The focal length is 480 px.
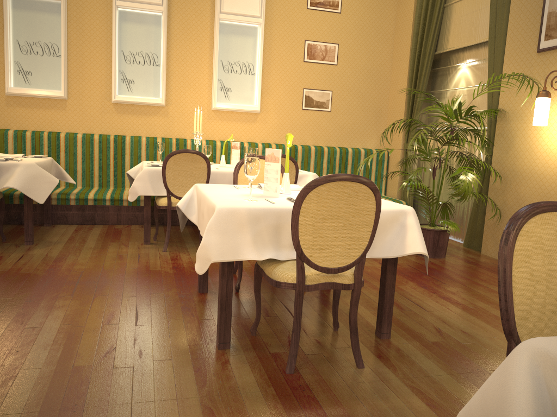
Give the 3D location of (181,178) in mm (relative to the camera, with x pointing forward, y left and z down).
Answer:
(4400, 881, -275)

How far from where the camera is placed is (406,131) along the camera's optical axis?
21.9ft

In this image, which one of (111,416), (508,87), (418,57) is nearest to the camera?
(111,416)

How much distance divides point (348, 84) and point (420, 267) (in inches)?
136

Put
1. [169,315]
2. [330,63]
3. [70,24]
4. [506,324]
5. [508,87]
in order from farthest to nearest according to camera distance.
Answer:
[330,63] > [70,24] > [508,87] > [169,315] > [506,324]

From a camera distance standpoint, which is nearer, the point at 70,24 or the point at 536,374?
the point at 536,374

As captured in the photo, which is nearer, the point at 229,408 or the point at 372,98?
the point at 229,408

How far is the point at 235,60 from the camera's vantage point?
653cm

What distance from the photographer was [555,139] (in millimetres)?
4245

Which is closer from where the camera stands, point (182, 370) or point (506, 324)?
point (506, 324)

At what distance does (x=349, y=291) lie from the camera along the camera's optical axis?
140 inches

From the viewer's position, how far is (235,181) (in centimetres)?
373

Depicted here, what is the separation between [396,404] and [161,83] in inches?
207

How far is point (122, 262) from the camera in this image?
4.01m

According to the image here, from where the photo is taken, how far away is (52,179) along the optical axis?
445cm

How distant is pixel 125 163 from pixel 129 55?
1.38 metres

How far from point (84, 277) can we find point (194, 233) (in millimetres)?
1902

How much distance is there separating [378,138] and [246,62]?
223cm

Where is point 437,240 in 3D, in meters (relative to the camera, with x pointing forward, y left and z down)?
(4.76, -1.57, 0.32)

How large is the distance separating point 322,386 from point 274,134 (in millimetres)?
4954

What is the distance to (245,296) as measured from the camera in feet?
10.9

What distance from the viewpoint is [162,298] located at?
320 centimetres

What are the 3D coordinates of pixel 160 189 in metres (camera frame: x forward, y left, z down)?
(4.58, 1.12, -0.18)
